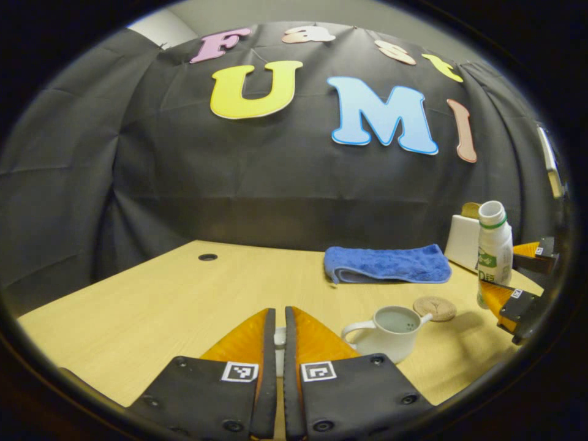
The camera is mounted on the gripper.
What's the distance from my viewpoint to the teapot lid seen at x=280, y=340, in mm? Around 91 mm.
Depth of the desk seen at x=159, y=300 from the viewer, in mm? I'd estimate 263 mm.
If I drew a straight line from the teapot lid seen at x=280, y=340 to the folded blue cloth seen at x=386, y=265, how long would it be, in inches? Best guess: 16.3 in.
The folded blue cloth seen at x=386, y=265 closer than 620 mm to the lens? Yes.
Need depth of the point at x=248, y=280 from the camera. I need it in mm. Roughly 410 mm.
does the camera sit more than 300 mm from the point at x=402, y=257 Yes.
